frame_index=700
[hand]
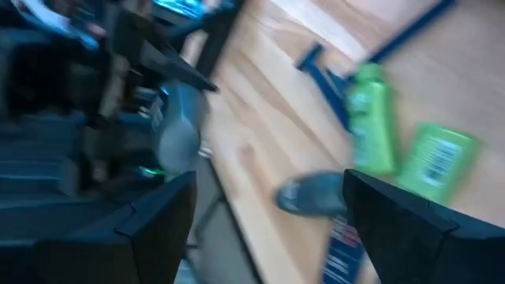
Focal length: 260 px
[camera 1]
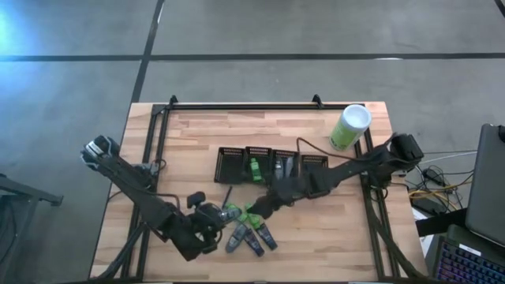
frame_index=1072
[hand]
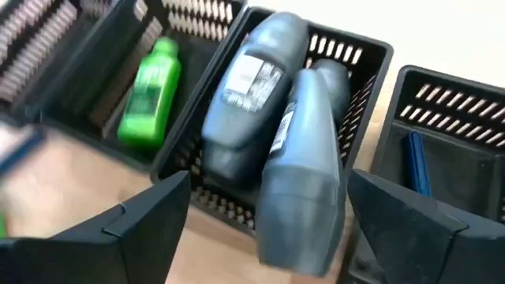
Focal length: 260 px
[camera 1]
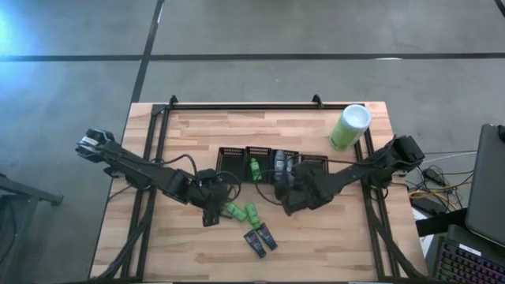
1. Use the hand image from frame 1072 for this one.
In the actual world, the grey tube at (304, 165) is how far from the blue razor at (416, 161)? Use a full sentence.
The distance of the grey tube at (304, 165) from the blue razor at (416, 161) is about 12.0 cm.
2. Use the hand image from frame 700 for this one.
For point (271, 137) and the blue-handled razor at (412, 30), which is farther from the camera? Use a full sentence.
As for point (271, 137) and the blue-handled razor at (412, 30), the farther away is point (271, 137).
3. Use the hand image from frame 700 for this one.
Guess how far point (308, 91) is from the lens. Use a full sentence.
In camera coordinates, point (308, 91) has a depth of 31.3 cm.
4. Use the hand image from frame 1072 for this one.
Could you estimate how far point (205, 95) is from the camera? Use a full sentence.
As far as I can tell, point (205, 95) is 18.3 cm from the camera.
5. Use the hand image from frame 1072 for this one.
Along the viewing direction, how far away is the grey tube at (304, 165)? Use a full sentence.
The grey tube at (304, 165) lies at roughly 12.1 cm from the camera.
